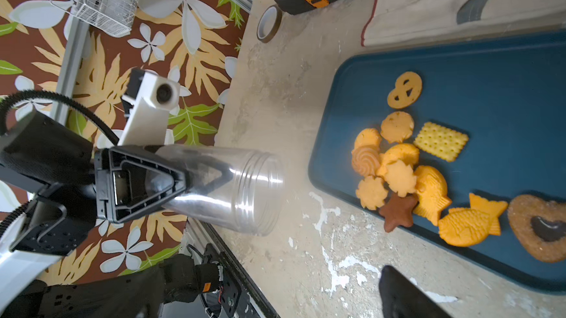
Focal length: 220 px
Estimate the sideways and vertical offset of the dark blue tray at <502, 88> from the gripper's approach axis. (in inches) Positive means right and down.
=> (9.7, -1.7)
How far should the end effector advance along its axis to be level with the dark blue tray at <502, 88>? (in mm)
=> 177
